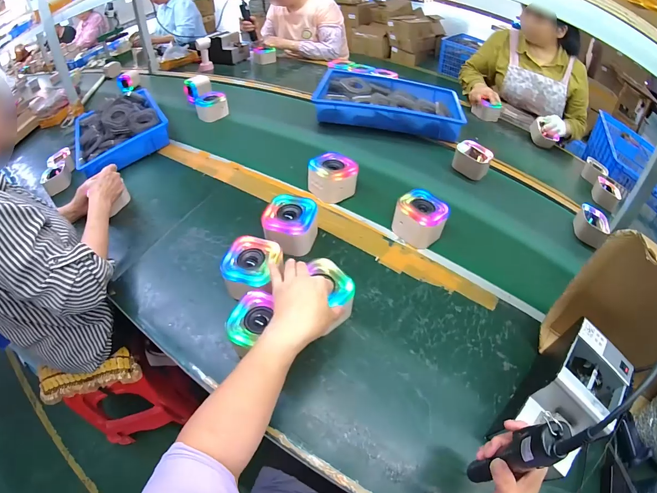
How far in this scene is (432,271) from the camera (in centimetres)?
60.6

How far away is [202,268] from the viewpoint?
0.60 metres

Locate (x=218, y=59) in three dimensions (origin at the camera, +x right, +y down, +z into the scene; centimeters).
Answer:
(-47.1, -86.2, 132.2)

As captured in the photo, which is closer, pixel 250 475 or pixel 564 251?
pixel 250 475

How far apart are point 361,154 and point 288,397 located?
2.088ft

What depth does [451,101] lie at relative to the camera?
38.23 inches

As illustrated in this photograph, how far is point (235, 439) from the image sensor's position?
32.5 centimetres

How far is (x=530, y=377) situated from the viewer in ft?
1.55

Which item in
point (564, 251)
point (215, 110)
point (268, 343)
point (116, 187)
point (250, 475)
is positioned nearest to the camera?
point (268, 343)

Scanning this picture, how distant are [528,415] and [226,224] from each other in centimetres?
63.4

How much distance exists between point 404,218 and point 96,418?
1.04m

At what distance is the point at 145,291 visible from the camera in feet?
1.86

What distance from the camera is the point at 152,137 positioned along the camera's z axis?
0.83 meters

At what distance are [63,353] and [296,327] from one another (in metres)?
0.56

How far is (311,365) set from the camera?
49.5cm

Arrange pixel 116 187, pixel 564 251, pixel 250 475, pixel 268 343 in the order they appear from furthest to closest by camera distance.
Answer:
pixel 564 251 > pixel 116 187 > pixel 250 475 > pixel 268 343

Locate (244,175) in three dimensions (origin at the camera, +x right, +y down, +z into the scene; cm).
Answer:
(-19.4, -16.9, 77.5)

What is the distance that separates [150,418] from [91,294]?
2.110ft

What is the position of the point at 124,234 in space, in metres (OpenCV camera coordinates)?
(-0.451, -0.038, 0.666)

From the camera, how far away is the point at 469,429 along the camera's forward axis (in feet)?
1.40

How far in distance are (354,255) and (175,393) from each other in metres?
0.76

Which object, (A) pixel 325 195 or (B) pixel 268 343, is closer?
(B) pixel 268 343

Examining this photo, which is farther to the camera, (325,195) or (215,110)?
(215,110)
